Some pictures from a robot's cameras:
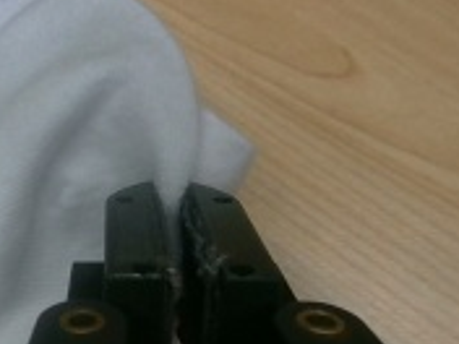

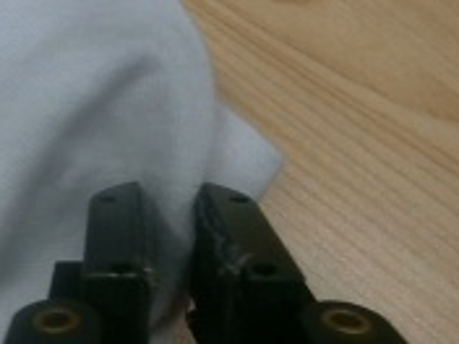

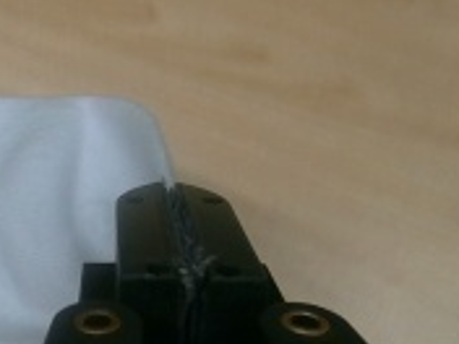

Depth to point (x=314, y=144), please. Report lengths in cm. 22.3 centimetres
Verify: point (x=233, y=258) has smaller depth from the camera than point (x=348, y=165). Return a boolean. true
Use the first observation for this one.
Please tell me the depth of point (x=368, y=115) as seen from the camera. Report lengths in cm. 16.8 centimetres
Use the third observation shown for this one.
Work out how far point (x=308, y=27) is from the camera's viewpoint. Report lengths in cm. 25.1 centimetres
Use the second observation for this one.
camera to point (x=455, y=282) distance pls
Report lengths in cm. 14.8 centimetres
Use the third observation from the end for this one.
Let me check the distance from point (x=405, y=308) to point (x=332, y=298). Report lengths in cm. 1.9 centimetres
